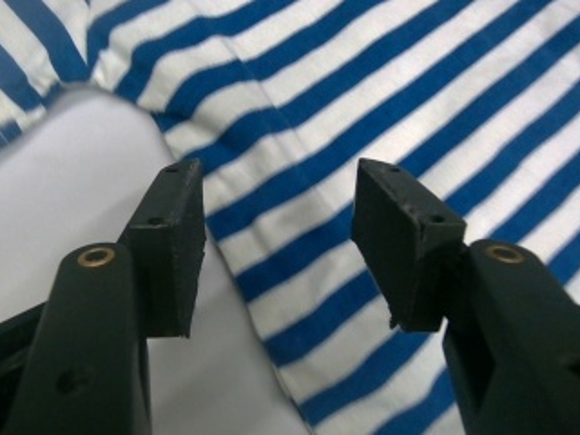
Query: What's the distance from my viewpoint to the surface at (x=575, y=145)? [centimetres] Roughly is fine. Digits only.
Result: 15
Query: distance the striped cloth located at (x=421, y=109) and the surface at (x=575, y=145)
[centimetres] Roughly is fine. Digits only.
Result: 6
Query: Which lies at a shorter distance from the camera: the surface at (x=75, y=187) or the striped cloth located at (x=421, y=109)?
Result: surface at (x=75, y=187)
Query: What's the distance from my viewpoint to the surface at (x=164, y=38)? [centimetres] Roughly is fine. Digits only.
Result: 13
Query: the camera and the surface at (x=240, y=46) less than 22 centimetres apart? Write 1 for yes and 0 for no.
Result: 1
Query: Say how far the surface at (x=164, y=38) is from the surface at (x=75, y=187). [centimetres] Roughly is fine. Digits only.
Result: 6
